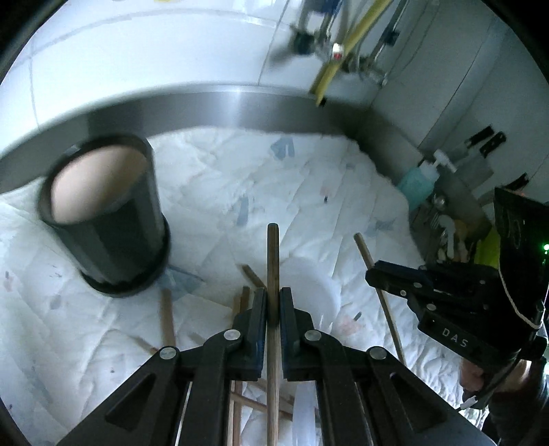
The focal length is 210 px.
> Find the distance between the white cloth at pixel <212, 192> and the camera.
approx. 26.2 centimetres
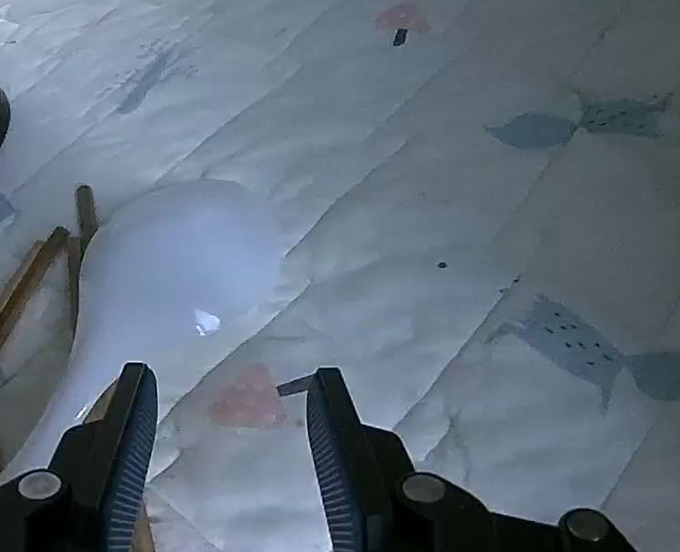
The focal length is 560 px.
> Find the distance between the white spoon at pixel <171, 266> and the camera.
approx. 19.9 centimetres
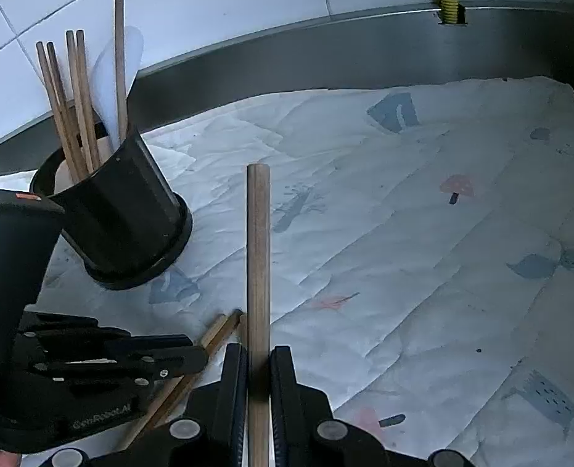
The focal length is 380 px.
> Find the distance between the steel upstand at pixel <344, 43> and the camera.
approx. 32.7 centimetres
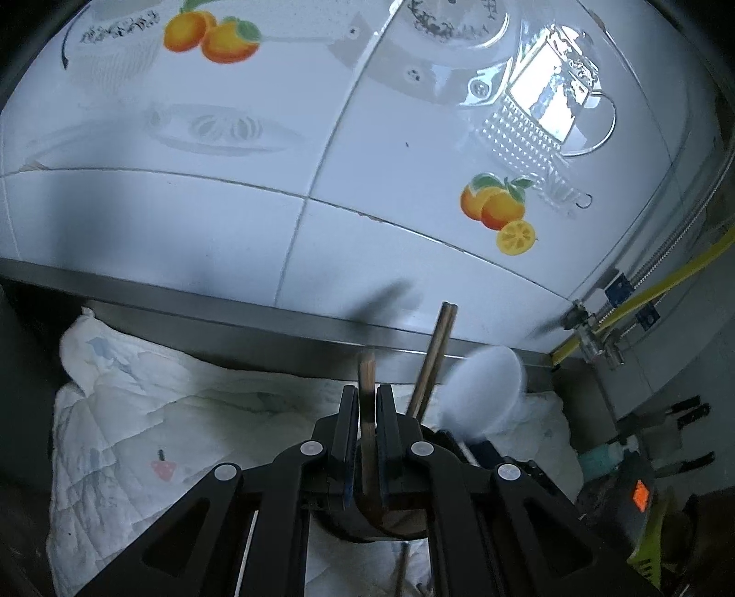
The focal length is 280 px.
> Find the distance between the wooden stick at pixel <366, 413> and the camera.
approx. 11.8 centimetres
